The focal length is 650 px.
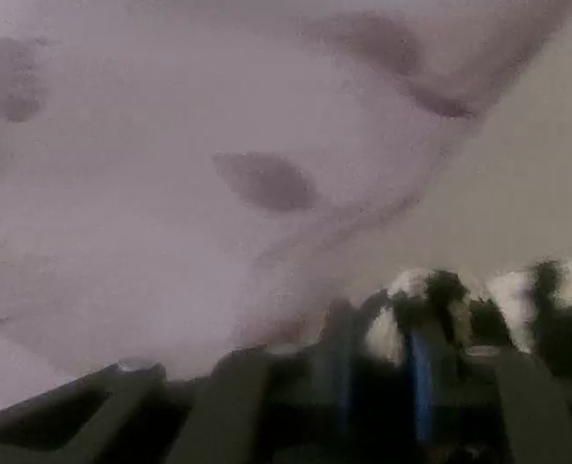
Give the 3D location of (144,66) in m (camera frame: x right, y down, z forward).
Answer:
(-0.101, -0.113, 0.450)

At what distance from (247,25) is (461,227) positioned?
0.19 metres

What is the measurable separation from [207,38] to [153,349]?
0.963ft

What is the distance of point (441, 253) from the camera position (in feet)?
1.25

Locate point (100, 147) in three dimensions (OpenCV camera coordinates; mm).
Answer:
(-143, -62, 494)

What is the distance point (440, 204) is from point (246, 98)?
15.1 centimetres

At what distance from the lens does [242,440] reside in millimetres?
72

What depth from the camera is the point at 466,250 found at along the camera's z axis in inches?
13.78

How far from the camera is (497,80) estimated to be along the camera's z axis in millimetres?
394

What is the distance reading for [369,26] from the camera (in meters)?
0.38

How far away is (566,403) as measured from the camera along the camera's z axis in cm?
7.6

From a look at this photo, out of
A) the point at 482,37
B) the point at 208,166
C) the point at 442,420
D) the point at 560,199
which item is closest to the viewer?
the point at 442,420

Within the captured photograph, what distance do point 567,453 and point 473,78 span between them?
0.36 meters

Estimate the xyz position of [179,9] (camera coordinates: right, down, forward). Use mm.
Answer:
(-73, -145, 421)

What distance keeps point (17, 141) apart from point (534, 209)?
39.6 centimetres

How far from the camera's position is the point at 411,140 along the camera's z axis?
0.45m

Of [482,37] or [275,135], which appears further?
[275,135]

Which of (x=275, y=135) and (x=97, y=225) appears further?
(x=97, y=225)

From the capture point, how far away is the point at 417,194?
1.529 feet

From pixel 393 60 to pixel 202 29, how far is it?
13.0 cm

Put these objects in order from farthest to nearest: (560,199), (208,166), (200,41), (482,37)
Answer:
1. (208,166)
2. (200,41)
3. (482,37)
4. (560,199)

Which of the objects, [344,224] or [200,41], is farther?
[344,224]

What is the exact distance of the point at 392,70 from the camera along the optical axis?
409 mm
